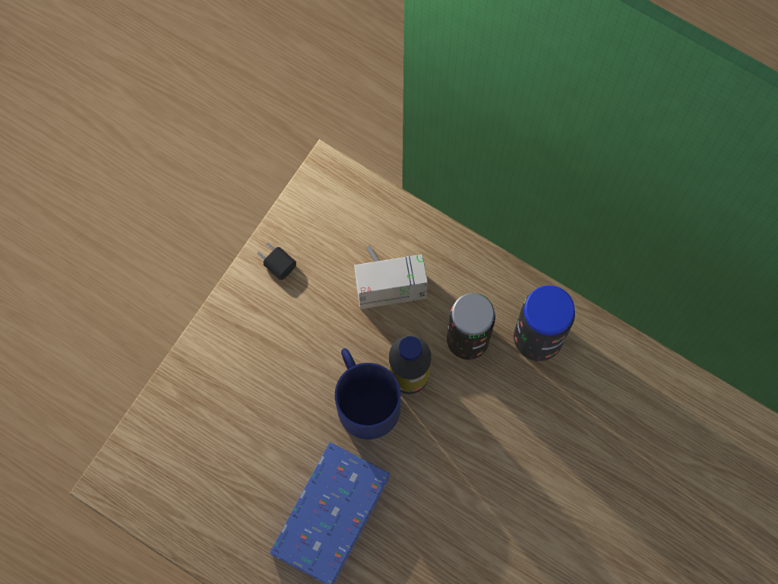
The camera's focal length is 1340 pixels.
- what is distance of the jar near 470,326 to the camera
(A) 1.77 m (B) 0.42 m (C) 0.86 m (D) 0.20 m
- (A)
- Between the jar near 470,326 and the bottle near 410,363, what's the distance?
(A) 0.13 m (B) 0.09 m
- (B)
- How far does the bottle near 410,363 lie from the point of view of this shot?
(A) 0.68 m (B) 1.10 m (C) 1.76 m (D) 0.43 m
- (C)
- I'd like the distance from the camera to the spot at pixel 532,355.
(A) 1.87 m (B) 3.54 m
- (A)
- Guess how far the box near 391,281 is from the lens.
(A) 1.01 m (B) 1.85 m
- (B)
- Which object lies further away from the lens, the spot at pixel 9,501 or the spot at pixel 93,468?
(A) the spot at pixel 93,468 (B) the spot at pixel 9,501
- (B)
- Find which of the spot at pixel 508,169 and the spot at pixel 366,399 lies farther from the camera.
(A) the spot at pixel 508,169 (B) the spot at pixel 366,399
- (A)
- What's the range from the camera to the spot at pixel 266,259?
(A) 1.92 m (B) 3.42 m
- (A)
